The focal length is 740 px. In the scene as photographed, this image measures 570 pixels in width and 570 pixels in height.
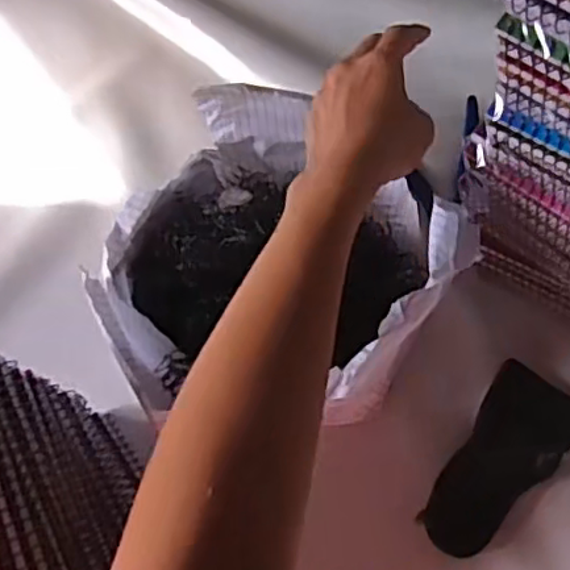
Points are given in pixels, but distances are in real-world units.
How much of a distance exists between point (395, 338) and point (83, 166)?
31.6cm

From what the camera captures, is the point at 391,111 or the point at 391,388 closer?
the point at 391,111

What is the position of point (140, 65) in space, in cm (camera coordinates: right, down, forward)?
(-12.1, -19.2, 65.0)

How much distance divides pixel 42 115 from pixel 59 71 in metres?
0.049

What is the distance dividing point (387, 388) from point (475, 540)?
4.25 inches

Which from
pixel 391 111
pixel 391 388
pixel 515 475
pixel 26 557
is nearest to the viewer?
pixel 26 557

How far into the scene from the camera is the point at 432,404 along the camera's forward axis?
1.625 feet

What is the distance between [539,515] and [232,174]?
0.304 meters

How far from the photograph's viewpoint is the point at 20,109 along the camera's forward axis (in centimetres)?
65.4

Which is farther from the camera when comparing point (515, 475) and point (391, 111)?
point (515, 475)

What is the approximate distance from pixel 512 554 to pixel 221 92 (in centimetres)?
34.0

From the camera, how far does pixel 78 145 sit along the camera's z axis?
24.57 inches

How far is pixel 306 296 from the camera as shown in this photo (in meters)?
0.330

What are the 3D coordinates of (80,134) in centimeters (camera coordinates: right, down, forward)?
(-16.0, -12.5, 62.8)

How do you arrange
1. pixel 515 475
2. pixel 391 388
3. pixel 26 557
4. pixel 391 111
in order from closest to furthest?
1. pixel 26 557
2. pixel 391 111
3. pixel 515 475
4. pixel 391 388

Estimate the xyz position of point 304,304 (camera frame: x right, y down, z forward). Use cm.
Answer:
(1.0, 0.7, 32.8)

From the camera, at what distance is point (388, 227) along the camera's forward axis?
1.759 feet

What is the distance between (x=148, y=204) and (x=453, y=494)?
0.864 feet

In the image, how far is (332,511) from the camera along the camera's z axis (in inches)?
19.11

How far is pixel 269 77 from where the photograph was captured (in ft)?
2.080

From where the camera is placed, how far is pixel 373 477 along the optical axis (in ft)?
1.602

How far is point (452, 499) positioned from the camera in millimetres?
454
